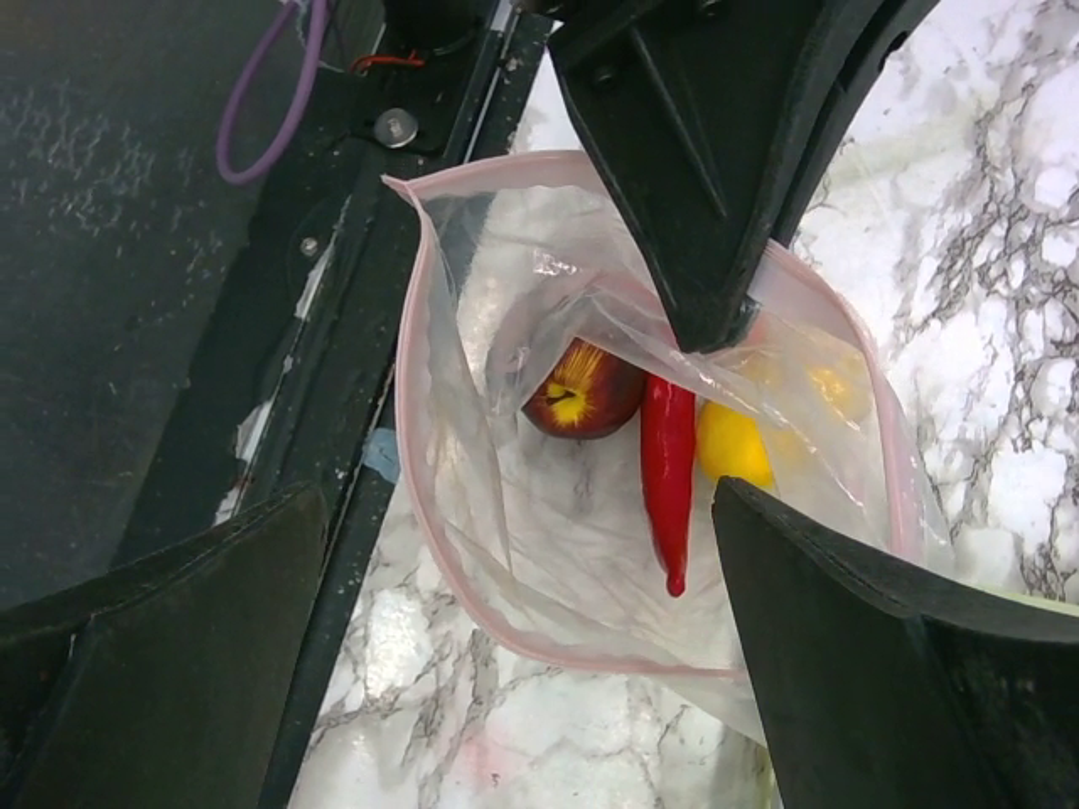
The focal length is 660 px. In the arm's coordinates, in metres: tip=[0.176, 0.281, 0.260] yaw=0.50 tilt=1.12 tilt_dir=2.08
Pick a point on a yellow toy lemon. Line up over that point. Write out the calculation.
Yellow toy lemon: at (732, 450)
Spot straight below the gripper: (547, 544)
Gap right in the image ≈ 0.096 m
Gap up in the image ≈ 0.043 m
Image right, in the arm's axes = (cos(yaw), sin(yaw)) = (cos(0.50), sin(0.50)) = (0.878, 0.479)
Image up, in the arm's axes = (-sin(yaw), cos(yaw)) = (-0.479, 0.878)
Move = gap right · image right + gap up · image up = 0.096 · (0.878, 0.479) + 0.043 · (-0.479, 0.878) = (0.064, 0.084) m
Target = tip + move = (0.176, 0.281) + (0.064, 0.084) = (0.240, 0.365) m
Distance to move = √(0.064² + 0.084²) = 0.106 m
Lined up already (within 0.02 m)? 0.106 ≥ 0.02, so no
